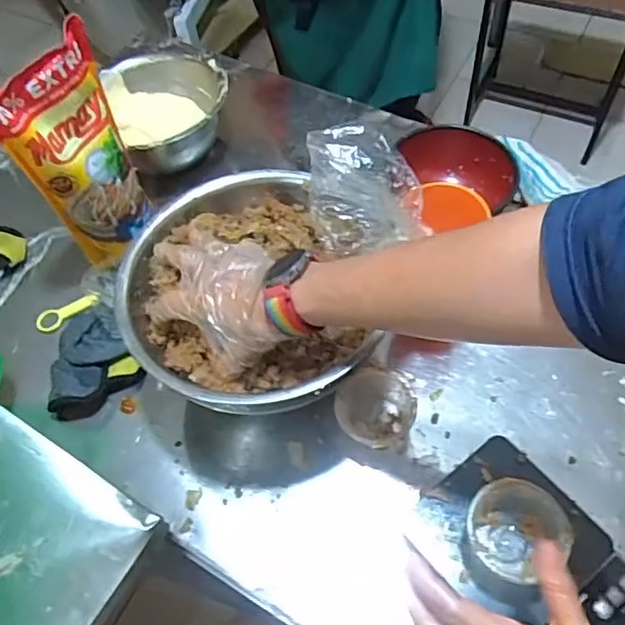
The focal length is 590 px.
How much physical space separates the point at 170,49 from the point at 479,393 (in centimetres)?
71.6

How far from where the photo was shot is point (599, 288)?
288 mm

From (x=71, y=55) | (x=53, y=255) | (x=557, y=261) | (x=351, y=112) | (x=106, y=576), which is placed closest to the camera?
(x=557, y=261)

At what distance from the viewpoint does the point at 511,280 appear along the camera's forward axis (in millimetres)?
318

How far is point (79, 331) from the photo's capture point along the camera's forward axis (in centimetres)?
62.8

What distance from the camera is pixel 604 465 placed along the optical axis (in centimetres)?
54.2

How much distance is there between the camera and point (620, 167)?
172.2cm

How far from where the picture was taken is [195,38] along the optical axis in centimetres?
190.5

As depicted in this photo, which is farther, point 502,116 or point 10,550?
point 502,116

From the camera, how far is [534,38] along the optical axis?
1.99 m

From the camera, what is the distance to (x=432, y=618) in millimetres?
373

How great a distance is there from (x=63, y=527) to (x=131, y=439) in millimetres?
102

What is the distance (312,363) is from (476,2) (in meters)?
2.10

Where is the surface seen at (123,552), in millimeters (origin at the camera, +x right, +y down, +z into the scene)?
(-156, 197, 485)

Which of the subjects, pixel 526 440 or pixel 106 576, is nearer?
pixel 106 576

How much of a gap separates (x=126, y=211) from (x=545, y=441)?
1.605ft

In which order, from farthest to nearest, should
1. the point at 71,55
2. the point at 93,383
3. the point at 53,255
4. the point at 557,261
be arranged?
the point at 53,255 → the point at 93,383 → the point at 71,55 → the point at 557,261

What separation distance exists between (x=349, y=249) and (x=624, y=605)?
1.169 feet

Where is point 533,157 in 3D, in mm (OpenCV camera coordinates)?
(279, -195, 735)

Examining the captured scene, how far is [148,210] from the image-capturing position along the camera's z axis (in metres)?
0.69

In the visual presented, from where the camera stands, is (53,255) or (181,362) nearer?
(181,362)

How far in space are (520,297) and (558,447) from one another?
0.30 m

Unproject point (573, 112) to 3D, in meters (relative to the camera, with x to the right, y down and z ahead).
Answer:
(0.784, -0.601, 1.752)
